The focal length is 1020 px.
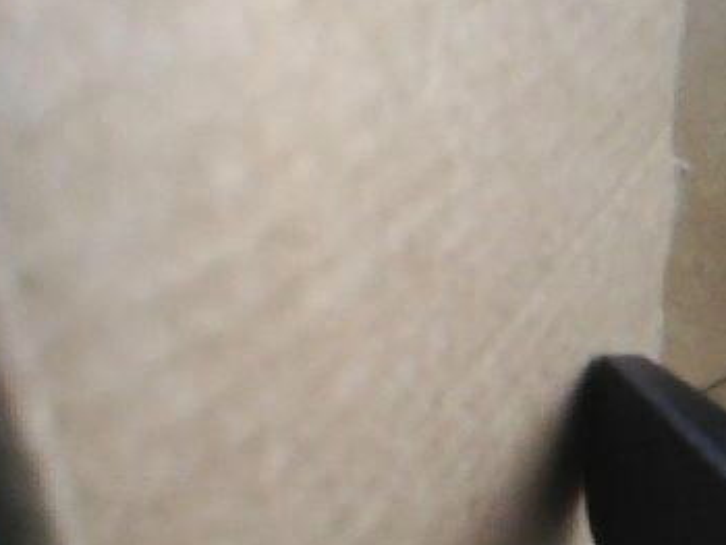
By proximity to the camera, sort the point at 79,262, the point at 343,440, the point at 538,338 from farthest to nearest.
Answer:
the point at 538,338 > the point at 343,440 > the point at 79,262

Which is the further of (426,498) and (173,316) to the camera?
(426,498)

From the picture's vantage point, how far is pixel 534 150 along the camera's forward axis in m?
0.100

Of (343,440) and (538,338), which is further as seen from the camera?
(538,338)

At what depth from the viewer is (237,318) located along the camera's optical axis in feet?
0.240

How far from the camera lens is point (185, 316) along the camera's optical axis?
0.228 feet

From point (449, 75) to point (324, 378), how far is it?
0.027 metres

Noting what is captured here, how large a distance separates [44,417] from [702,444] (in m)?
0.062

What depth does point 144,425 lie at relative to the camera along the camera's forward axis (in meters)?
0.070

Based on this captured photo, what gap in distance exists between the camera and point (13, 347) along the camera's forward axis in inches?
2.44

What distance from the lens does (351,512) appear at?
3.58 inches

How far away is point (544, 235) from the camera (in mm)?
106

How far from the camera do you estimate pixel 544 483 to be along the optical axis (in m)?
0.121

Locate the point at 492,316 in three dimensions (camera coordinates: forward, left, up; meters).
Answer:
(0.101, -0.012, -0.004)

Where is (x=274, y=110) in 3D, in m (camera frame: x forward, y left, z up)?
(0.070, 0.006, 0.011)

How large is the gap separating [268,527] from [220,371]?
1.6 centimetres

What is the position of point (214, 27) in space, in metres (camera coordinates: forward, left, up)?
(0.064, 0.009, 0.016)

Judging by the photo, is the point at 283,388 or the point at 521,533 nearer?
the point at 283,388

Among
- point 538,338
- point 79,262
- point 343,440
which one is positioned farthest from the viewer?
point 538,338

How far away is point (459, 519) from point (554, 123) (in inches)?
1.59

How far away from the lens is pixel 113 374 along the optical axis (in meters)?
0.067
